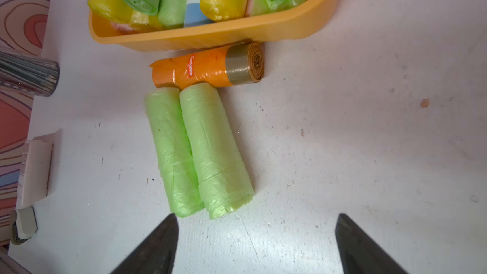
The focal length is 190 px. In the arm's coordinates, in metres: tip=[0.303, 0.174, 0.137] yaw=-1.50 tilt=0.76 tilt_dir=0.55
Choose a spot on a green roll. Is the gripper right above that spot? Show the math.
Green roll: pixel (226, 190)
Going straight down, the gripper lands at: (303, 188)
Offset right in the image ≈ -0.068 m
Offset up in the image ≈ 0.000 m
Image right, in the arm's axes = (cos(yaw), sin(yaw)) = (cos(-1.50), sin(-1.50)) = (0.071, -0.997)
Image up, in the arm's axes = (-sin(yaw), cos(yaw)) = (0.997, 0.071)
Move = offset right · image right + offset up · image up = -0.068 · (0.071, -0.997) + 0.000 · (0.997, 0.071) = (-0.005, 0.068) m
Goal = tip + move = (0.303, 0.174) + (-0.005, 0.068) = (0.298, 0.242) m
Length of the move = √((-0.005)² + 0.068²) = 0.068 m
Lined up (within 0.02 m)? 0.068 ≥ 0.02, so no
